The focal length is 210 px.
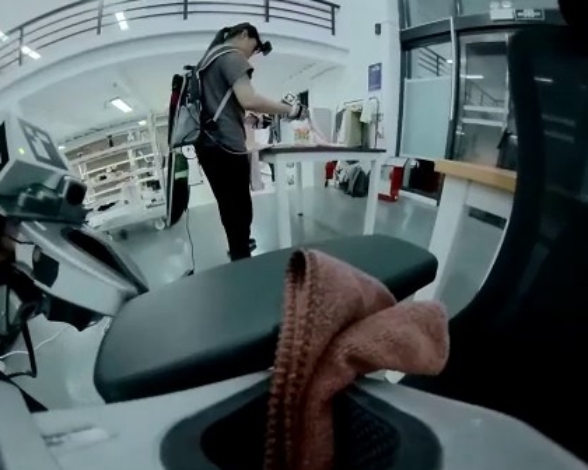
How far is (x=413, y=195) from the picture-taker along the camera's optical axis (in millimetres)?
3099

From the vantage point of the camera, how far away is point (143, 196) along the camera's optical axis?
247.3cm

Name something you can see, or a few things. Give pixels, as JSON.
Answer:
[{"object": "reddish cloth", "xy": [333, 326]}]

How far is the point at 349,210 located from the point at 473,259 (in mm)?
1480

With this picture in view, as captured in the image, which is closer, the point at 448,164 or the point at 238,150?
the point at 448,164

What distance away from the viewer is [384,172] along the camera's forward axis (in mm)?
2960

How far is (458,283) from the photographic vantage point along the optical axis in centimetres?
111.0

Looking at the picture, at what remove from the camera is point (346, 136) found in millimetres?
3120

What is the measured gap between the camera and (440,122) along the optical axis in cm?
245.6

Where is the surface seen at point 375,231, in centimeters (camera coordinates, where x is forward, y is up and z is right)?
(190.7, 4.4, 76.3)

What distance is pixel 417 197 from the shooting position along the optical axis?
9.955ft

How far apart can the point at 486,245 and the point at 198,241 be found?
274.9 cm

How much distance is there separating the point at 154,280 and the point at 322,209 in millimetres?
1964

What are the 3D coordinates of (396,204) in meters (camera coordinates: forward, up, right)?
(2.746, 0.442, 1.403)

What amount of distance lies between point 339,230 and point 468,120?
2.280 meters

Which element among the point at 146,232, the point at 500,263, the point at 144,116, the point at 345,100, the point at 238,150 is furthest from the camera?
the point at 345,100

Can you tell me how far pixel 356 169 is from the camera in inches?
124.39
